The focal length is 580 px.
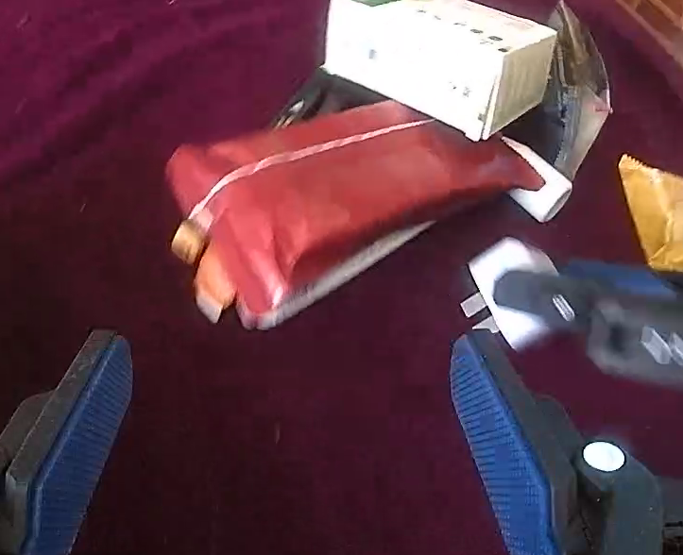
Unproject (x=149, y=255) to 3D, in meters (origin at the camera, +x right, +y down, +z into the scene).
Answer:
(-0.081, -0.008, 0.236)

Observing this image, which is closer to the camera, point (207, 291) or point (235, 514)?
point (235, 514)

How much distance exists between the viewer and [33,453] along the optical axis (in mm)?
75

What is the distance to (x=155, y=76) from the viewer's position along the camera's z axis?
0.951 ft

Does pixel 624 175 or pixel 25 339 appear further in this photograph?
pixel 624 175

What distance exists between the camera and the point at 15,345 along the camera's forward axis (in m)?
0.200

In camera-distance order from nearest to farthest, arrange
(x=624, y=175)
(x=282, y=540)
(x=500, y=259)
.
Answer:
(x=282, y=540) → (x=500, y=259) → (x=624, y=175)

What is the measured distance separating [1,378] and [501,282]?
0.191 meters

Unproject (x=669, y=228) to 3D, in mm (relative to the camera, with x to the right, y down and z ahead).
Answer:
(188, -21, 294)

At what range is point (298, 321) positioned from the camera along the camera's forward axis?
238 mm

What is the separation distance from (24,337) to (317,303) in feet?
0.399

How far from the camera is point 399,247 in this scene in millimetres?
270

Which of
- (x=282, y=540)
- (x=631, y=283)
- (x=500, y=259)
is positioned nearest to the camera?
(x=631, y=283)

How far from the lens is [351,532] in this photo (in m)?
0.199

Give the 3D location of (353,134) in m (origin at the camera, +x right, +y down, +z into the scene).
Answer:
(0.006, -0.063, 0.253)

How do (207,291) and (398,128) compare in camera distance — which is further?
(398,128)

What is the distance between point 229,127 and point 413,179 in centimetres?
10.1

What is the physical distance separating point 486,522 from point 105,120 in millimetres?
255

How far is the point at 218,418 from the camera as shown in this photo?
0.209 metres

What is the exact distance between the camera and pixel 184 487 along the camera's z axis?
193 millimetres

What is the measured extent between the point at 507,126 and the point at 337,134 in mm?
100

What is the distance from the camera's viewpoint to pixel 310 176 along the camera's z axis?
0.232 meters

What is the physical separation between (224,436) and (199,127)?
15.5 cm
